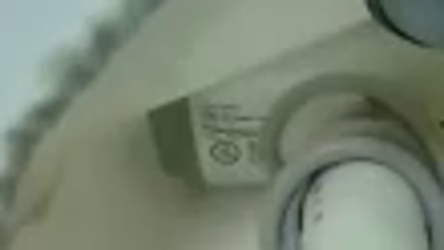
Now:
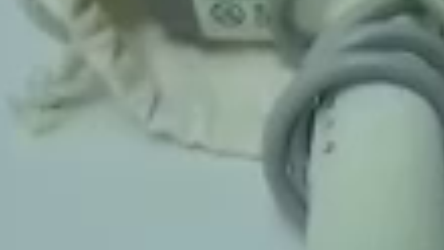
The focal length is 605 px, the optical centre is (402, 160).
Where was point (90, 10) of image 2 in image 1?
out of view
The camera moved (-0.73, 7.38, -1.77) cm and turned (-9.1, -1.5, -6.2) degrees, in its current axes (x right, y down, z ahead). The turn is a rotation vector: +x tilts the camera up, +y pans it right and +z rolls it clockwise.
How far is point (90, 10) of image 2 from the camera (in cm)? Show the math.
Same point in image 1: out of view, so can't triangulate
Estimated depth ≈ 16.1 cm
